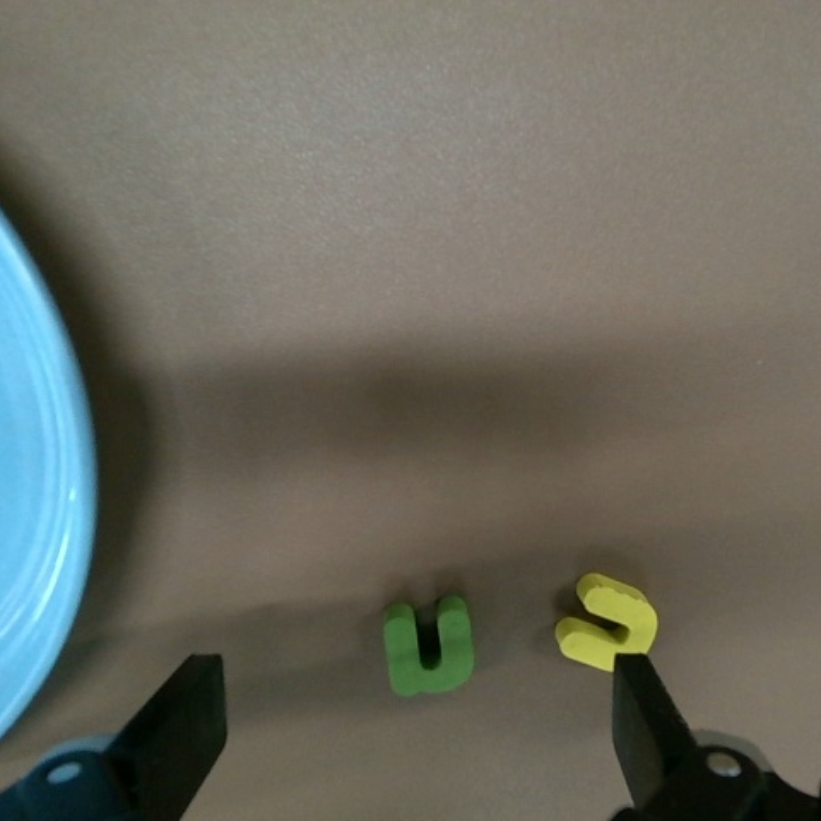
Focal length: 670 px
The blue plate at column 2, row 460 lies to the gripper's left.
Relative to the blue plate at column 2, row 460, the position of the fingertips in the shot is lower.
